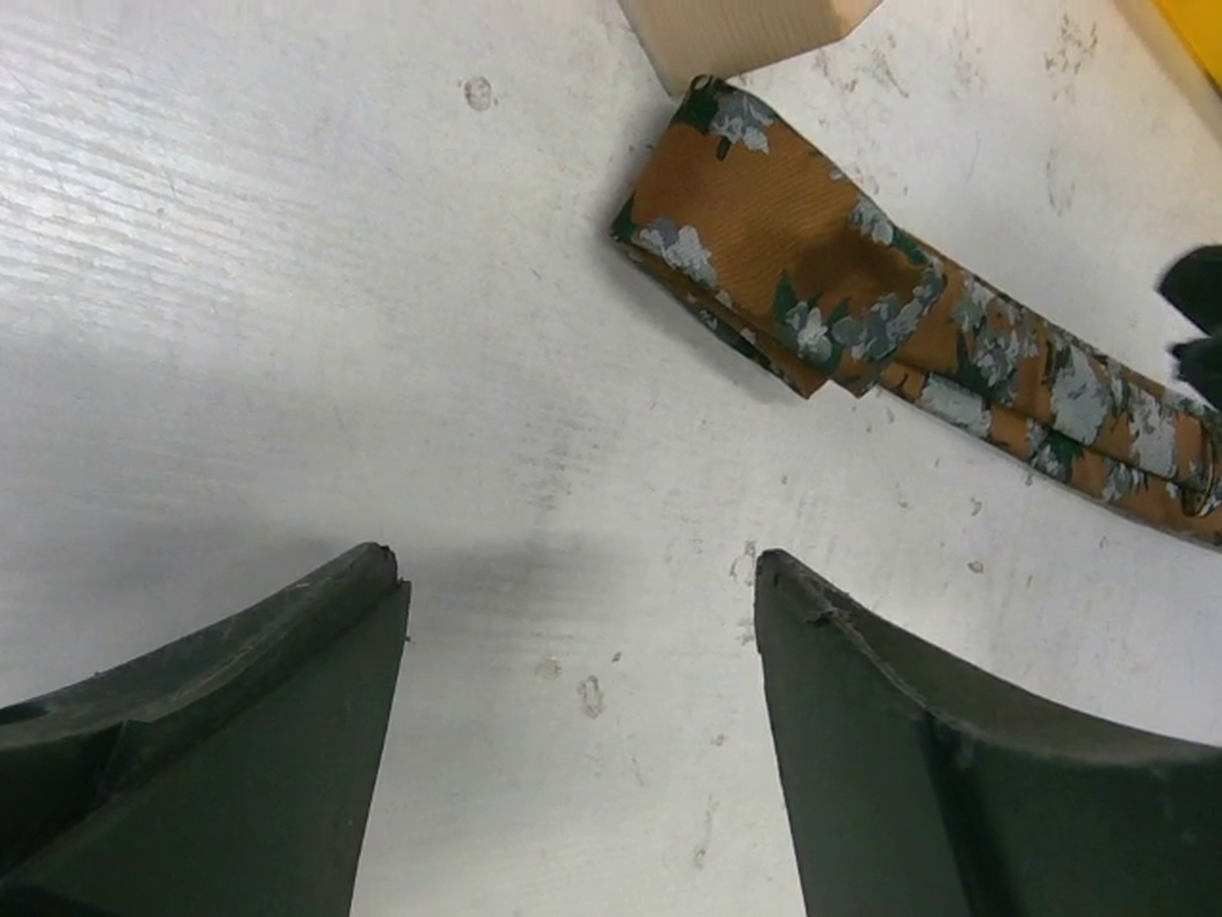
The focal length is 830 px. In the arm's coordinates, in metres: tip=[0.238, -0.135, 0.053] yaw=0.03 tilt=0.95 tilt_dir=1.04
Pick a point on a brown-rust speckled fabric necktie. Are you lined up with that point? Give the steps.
Brown-rust speckled fabric necktie: pixel (823, 291)
Where the gripper would land, going straight down: (463, 524)
Error right in the picture: about 0.072 m
Error up in the picture: about 0.053 m
Picture right, in the arm's axes = (cos(yaw), sin(yaw)) = (cos(0.03), sin(0.03)) = (1.000, 0.030)
Picture up, in the arm's axes = (-sin(yaw), cos(yaw)) = (-0.030, 1.000)
Move = error right * picture right + error up * picture up = 0.072 * (1.000, 0.030) + 0.053 * (-0.030, 1.000) = (0.070, 0.055) m
New position = tip + move = (0.238, -0.135) + (0.070, 0.055) = (0.308, -0.080) m
Length of the move = sqrt(0.070^2 + 0.055^2) = 0.089 m
Lined up (within 0.02 m)? 0.089 >= 0.02, so no
